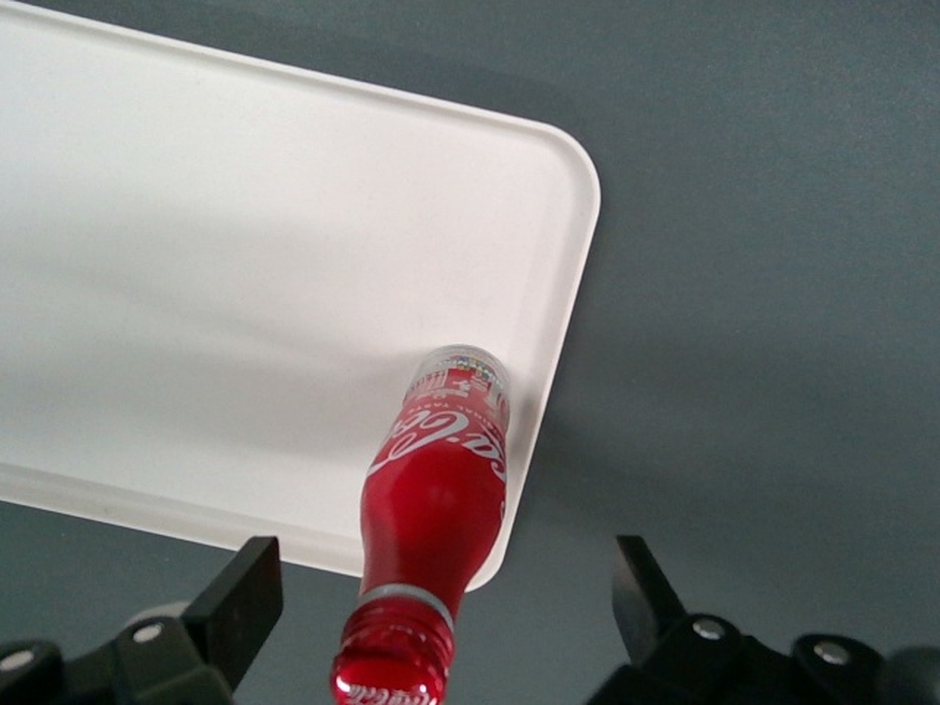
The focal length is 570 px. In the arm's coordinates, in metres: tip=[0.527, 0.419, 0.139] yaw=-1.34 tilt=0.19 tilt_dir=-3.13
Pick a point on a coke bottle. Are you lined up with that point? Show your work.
Coke bottle: at (439, 485)
Where the gripper would land: (447, 511)
Error right in the picture ≈ -0.003 m
Error up in the picture ≈ 0.004 m
Picture right, in the arm's axes = (cos(yaw), sin(yaw)) = (cos(-1.34), sin(-1.34)) = (0.229, -0.973)
Picture up, in the arm's axes = (-sin(yaw), cos(yaw)) = (0.973, 0.229)
Move = error right × picture right + error up × picture up = -0.003 × (0.229, -0.973) + 0.004 × (0.973, 0.229) = (0.003, 0.004) m
Target = tip + move = (0.527, 0.419) + (0.003, 0.004) = (0.530, 0.423) m
Length of the move = √(0.003² + 0.004²) = 0.005 m
Lined up (within 0.02 m)? 0.005 < 0.02, so yes
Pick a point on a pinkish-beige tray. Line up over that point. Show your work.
Pinkish-beige tray: at (221, 221)
Where the gripper would land: (447, 511)
Error right in the picture ≈ -0.123 m
Error up in the picture ≈ 0.078 m
Picture right, in the arm's axes = (cos(yaw), sin(yaw)) = (cos(-1.34), sin(-1.34)) = (0.229, -0.973)
Picture up, in the arm's axes = (-sin(yaw), cos(yaw)) = (0.973, 0.229)
Move = error right × picture right + error up × picture up = -0.123 × (0.229, -0.973) + 0.078 × (0.973, 0.229) = (0.048, 0.138) m
Target = tip + move = (0.527, 0.419) + (0.048, 0.138) = (0.575, 0.557) m
Length of the move = √(0.048² + 0.138²) = 0.146 m
Lined up before moving (within 0.02 m)? 0.146 ≥ 0.02, so no
